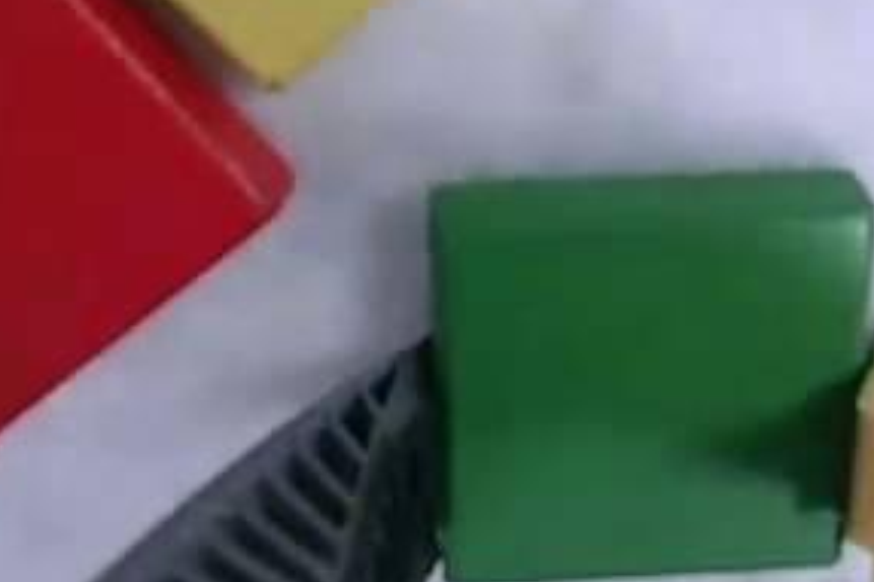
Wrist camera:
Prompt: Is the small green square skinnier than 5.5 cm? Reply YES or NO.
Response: YES.

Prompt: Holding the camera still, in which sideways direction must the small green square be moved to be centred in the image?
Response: Left.

